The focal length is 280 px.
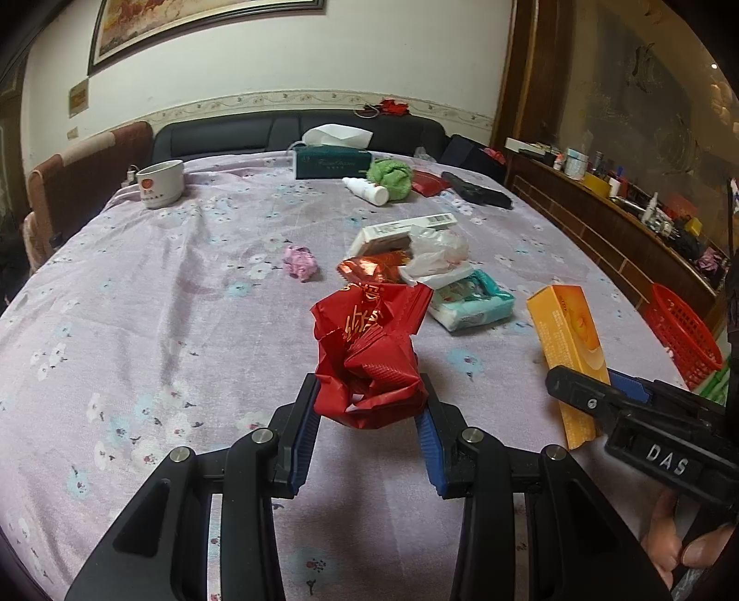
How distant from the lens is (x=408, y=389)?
95mm

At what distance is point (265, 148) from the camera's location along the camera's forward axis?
50.92 inches

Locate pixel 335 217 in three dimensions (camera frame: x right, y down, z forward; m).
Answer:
(-0.041, -0.115, 0.348)

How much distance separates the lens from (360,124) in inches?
51.41

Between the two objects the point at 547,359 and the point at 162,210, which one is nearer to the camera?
the point at 547,359

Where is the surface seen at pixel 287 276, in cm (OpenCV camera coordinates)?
(-7.0, -2.7, 24.1)

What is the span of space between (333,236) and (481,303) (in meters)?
0.177

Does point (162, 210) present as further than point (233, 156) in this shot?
No

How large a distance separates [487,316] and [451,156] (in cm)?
134.5

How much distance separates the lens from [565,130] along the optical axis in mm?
968

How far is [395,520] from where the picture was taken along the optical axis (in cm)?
10.6

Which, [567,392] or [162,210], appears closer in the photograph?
[567,392]

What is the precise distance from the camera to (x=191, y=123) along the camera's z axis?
1192 millimetres

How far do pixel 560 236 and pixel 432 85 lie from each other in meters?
1.525

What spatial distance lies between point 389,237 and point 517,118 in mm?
1442

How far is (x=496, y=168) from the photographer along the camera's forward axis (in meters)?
1.197

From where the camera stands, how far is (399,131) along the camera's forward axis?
1.337m
